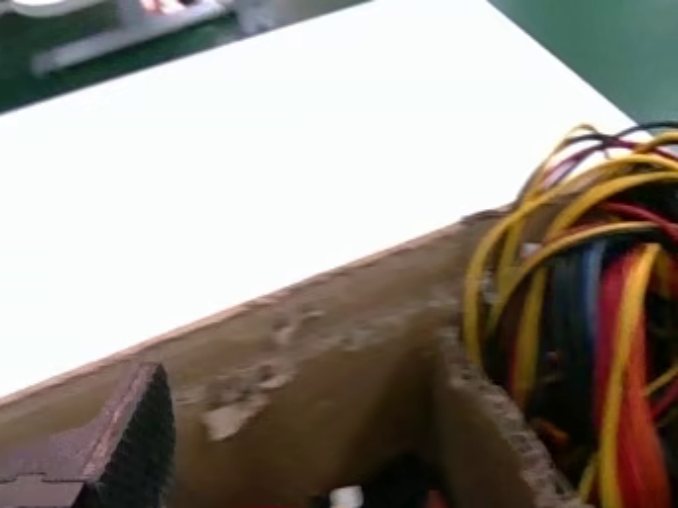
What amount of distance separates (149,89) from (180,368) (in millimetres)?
666

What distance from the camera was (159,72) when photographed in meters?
0.864

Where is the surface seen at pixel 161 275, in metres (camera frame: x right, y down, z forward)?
(-0.131, 0.017, 0.651)

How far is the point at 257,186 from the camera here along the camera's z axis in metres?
0.716

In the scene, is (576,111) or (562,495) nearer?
(562,495)

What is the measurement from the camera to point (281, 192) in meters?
0.706

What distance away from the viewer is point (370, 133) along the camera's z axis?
754 millimetres

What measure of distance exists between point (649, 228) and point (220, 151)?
1.896 ft

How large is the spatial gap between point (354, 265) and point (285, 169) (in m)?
0.508

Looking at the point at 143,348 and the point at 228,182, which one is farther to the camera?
the point at 228,182

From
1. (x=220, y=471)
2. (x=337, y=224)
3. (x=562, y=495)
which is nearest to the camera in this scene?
(x=562, y=495)

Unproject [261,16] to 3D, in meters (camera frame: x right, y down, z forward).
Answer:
(-0.104, -0.322, 1.227)

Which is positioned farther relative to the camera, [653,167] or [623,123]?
[623,123]

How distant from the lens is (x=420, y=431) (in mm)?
259

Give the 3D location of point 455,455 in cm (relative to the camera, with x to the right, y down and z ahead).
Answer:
(3.3, 5.8, 24.0)

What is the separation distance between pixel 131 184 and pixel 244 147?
0.100 meters

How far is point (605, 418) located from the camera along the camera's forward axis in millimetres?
203

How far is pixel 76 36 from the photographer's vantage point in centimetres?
226.5

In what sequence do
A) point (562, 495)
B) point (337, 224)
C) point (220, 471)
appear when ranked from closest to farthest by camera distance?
point (562, 495)
point (220, 471)
point (337, 224)

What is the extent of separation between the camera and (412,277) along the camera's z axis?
0.233m

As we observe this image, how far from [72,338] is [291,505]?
40.0cm

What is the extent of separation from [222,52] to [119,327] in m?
0.365

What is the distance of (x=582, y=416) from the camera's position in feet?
0.734
